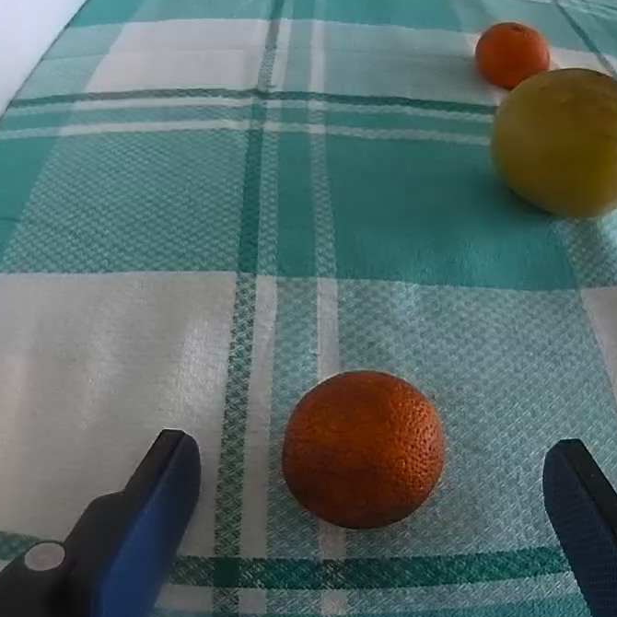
If a portrait-mode effect kept the foreground crisp and blurred the background, which of the small mandarin located at (x=512, y=55) or the dark orange located at (x=363, y=462) would end up sharper? The dark orange
In a camera coordinate system whose z axis points into the scene, would the small mandarin located at (x=512, y=55) sit at a lower z than the yellow-green fruit located at (x=567, y=143)? No
To get the small mandarin located at (x=512, y=55) sliding away from the dark orange located at (x=363, y=462), which side of it do I hit, left or right, camera view? Left
For a loop over y counting up from 0 in top-left-origin pixel coordinates, which is reached first, the dark orange located at (x=363, y=462) or the yellow-green fruit located at (x=567, y=143)? The yellow-green fruit
Suppose the dark orange located at (x=363, y=462) and the yellow-green fruit located at (x=567, y=143) traded spots. Would the dark orange located at (x=363, y=462) then be nearer the camera than the yellow-green fruit located at (x=567, y=143)? No
